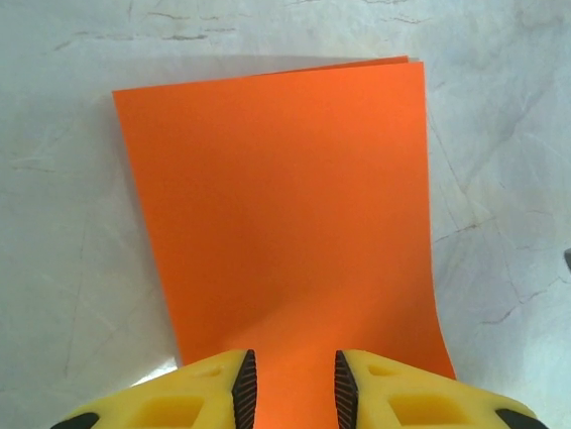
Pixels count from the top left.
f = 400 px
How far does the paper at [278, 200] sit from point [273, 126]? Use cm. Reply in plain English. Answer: In the real scene, point [273, 126] and the paper at [278, 200] are separated by 1.9 centimetres, point to point.
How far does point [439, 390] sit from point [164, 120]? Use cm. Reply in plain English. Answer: In the real scene, point [164, 120] and point [439, 390] are separated by 7.8 centimetres, point to point.
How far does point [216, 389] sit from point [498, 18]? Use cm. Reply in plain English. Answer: In the real scene, point [498, 18] and point [216, 389] are separated by 16.0 centimetres, point to point.
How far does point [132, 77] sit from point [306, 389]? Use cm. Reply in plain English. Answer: In the real scene, point [306, 389] and point [132, 77] are separated by 9.7 centimetres, point to point.
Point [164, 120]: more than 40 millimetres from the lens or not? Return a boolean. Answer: True
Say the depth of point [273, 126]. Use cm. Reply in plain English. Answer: Measured from the camera, point [273, 126] is 10.1 centimetres away.
